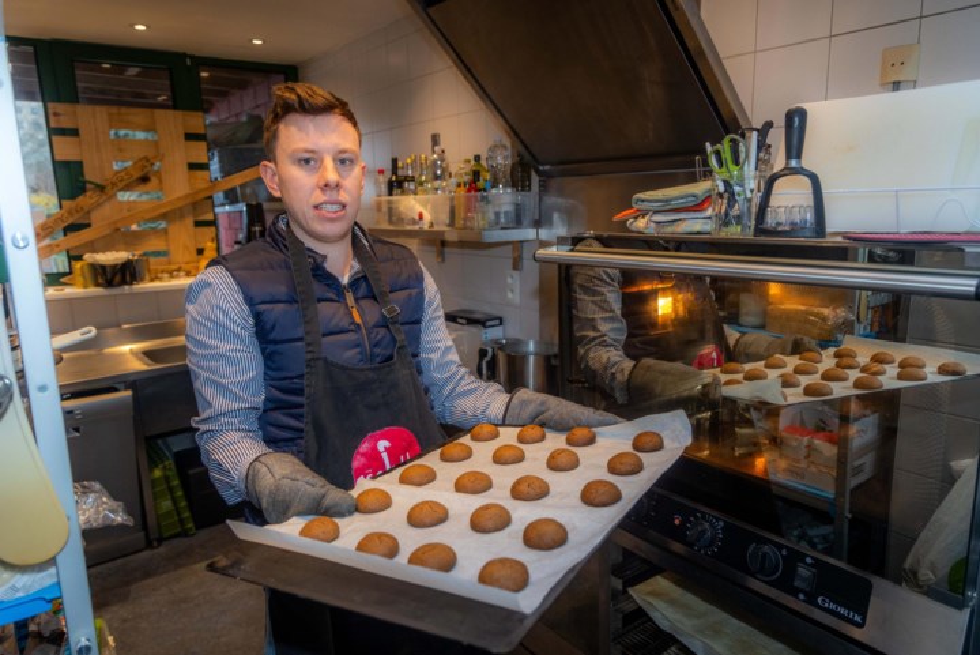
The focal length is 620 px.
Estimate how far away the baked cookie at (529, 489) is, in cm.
101.3
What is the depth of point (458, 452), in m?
1.166
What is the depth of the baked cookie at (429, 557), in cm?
85.1
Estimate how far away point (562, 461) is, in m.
1.082
